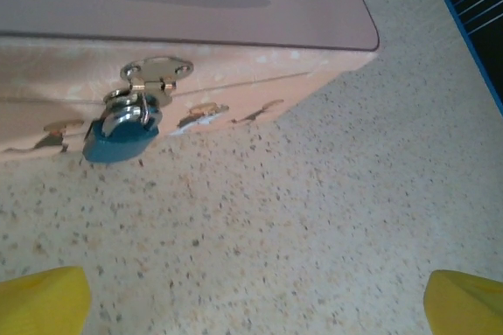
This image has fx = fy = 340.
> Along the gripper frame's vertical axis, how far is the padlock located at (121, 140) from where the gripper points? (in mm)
Up by 22 mm
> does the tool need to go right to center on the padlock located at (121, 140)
No
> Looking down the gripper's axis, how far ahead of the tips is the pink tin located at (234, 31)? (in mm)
~51 mm
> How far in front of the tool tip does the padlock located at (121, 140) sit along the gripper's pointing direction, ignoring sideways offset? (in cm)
~5.0 cm
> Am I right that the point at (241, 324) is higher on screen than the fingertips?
No
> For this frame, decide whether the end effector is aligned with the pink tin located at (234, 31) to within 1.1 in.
No
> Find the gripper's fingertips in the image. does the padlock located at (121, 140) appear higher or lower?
Higher
